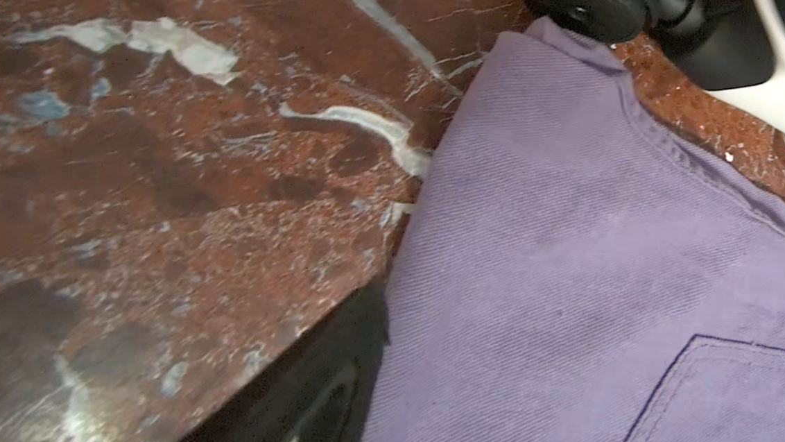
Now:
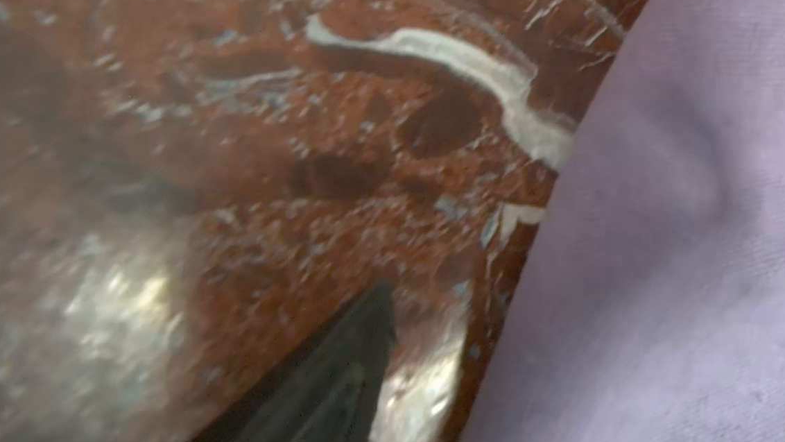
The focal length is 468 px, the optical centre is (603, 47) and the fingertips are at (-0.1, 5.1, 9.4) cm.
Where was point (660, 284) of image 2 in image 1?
[484, 238]
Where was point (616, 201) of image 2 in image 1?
[455, 191]
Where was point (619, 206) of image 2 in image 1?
[457, 194]
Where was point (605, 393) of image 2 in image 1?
[453, 306]
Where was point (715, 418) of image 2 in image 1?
[531, 327]
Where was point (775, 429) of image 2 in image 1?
[572, 333]
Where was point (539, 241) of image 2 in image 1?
[412, 222]
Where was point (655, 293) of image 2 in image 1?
[481, 243]
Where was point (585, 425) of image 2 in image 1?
[439, 321]
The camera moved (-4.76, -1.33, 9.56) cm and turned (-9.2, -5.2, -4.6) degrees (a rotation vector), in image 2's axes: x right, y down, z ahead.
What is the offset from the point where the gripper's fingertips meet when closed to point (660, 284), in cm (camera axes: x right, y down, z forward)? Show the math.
Same point in image 1: (484, 238)
Lens distortion: small
Without the rotation = (484, 238) rotated by (9.2, 5.2, 4.6) degrees = (522, 145)
Disparity in y = 145 - 284 = -139 px
Pixels from centre = 145 - 47 = 98 px
Depth = (focal length * move down - pixels from centre * move ahead) / disparity = (468 * (-1.33) - 98 * 9.56) / (-139) = (-622.44 - 936.88) / (-139) = -1559.32 / (-139) = 11.2 cm
Right of the camera: about 1.4 cm
Down from the camera: about 5.3 cm
Offset = (right, down, depth) - fingertips = (1.4, 5.3, 11.2) - (-0.1, 5.1, 9.4) = (1.5, 0.2, 1.8) cm
Between the fingers? maybe
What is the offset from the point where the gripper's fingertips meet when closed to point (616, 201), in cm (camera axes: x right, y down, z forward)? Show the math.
Same point in image 1: (455, 191)
Lens distortion: small
Without the rotation = (455, 191) rotated by (9.2, 5.2, 4.6) degrees = (497, 100)
Disparity in x = 497 - 616 = -119 px
Pixels from centre = 497 - 603 = -106 px
Depth = (focal length * move right - pixels from centre * move ahead) / disparity = (468 * (-4.76) - (-106) * 9.56) / (-119) = (-2227.68 - (-1013.36)) / (-119) = -1214.32 / (-119) = 10.2 cm
Right of the camera: about 0.3 cm
Down from the camera: about 3.2 cm
Offset = (right, down, depth) - fingertips = (0.3, 3.2, 10.2) - (-0.1, 5.1, 9.4) = (0.4, -1.9, 0.8) cm
Between the fingers? no
